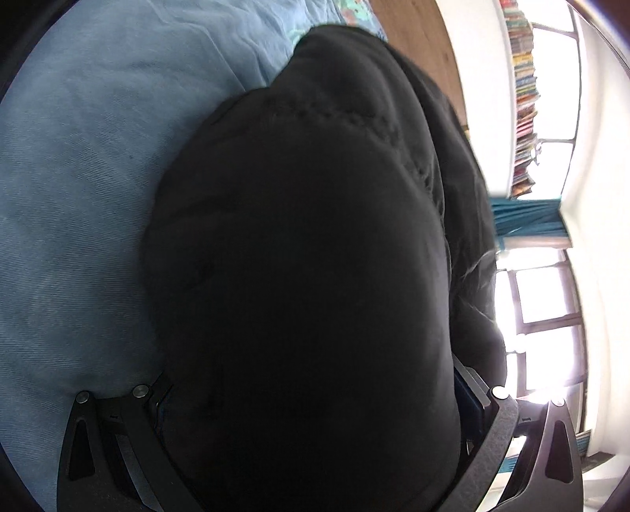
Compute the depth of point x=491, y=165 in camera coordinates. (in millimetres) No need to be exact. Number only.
1489
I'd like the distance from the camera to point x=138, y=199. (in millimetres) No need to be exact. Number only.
61
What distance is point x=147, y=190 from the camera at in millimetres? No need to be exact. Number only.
64
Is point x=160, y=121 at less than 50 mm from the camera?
nope
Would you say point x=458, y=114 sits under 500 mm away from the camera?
nope
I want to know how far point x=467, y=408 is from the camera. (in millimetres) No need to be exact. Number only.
61
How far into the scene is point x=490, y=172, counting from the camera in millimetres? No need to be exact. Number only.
1552
